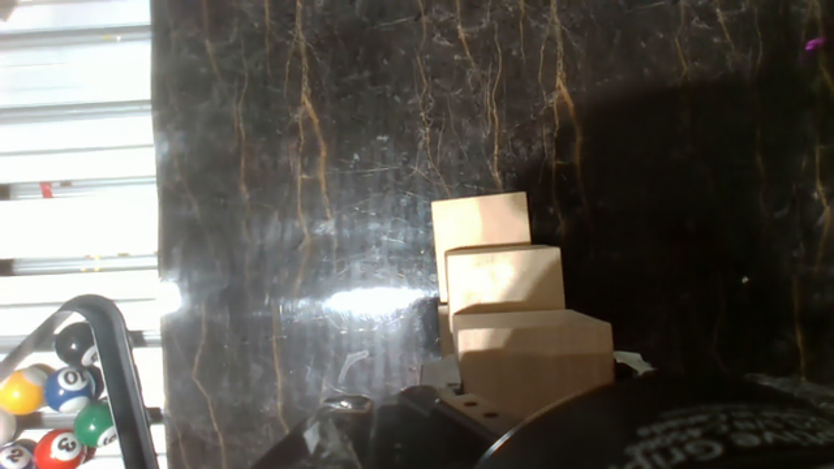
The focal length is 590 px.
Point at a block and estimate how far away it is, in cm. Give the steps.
Pixel: (534, 353)
Edge pixels: (461, 366), (613, 361)
Size in pixels = √((613 − 461)² + (366 − 361)²) = 152 px
Physical size ≈ 4.5 cm
Depth = focal length × physical size / size in pixels = 590 × 4.5 / 152 = 17.5 cm
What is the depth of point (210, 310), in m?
0.342
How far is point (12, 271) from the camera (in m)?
0.348
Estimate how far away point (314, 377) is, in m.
0.339
